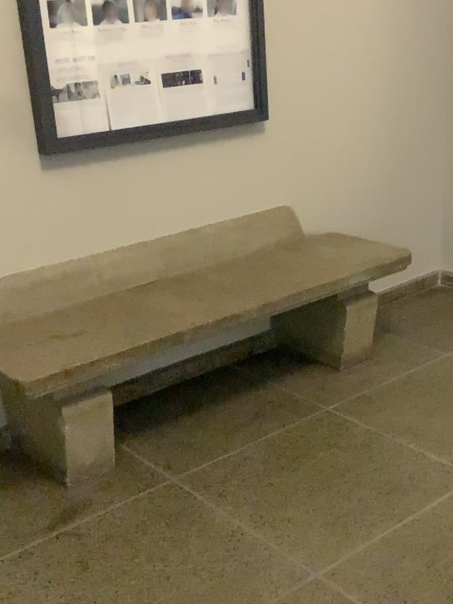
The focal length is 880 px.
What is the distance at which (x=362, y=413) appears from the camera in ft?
10.4

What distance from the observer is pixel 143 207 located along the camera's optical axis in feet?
10.9

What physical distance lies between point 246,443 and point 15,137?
129cm

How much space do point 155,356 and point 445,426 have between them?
1.04 meters

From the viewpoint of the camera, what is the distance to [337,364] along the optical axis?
3.56 m

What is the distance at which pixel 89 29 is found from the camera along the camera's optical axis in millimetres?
2998

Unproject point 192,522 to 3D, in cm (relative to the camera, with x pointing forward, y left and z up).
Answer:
(261, 10, -65)

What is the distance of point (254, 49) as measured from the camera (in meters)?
3.46

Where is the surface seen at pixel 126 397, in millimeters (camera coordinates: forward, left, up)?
(3378, 380, -366)

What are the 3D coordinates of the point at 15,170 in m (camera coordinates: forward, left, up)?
(2.97, 0.70, 0.44)

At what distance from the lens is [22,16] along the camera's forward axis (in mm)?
2826

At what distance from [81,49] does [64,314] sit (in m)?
0.90

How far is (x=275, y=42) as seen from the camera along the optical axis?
351cm

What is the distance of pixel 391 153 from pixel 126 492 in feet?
6.87

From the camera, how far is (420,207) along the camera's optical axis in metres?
4.23

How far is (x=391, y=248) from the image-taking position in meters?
3.74
